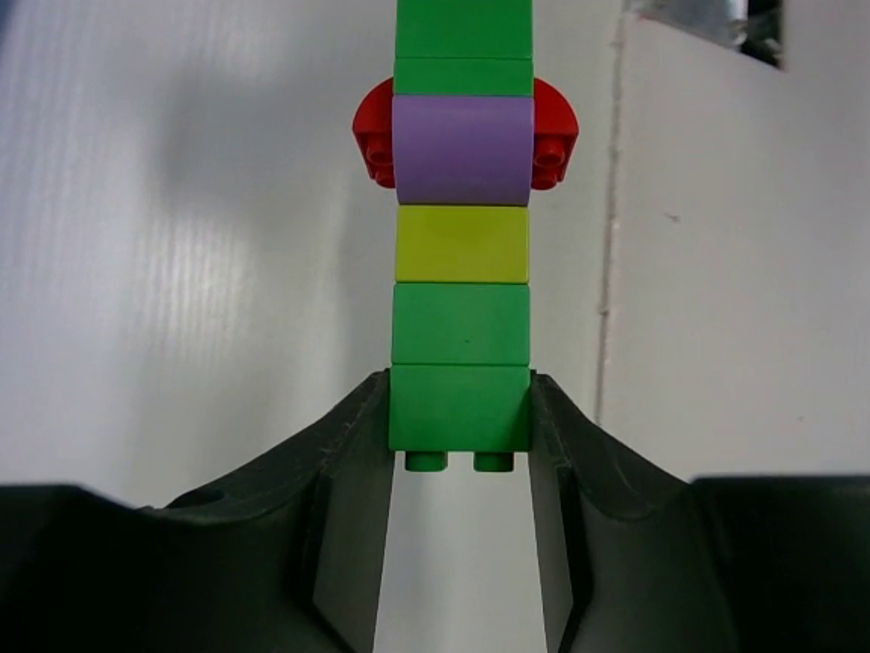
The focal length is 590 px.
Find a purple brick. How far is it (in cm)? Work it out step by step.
Pixel: (460, 148)
Opposite edges: (393, 149), (531, 151)
Apparent size = √((531 − 393)² + (151 − 149)²) = 138 px
Actual size ≈ 3.1 cm
Depth = focal length × actual size / apparent size = 590 × 3.1 / 138 = 13.3 cm
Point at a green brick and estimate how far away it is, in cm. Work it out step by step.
Pixel: (447, 323)
Opposite edges: (394, 323), (530, 325)
Apparent size = √((530 − 394)² + (325 − 323)²) = 136 px
Actual size ≈ 3.1 cm
Depth = focal length × actual size / apparent size = 590 × 3.1 / 136 = 13.4 cm
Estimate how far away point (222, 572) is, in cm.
5.1
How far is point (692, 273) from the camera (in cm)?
35.6
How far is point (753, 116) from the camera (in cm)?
38.5
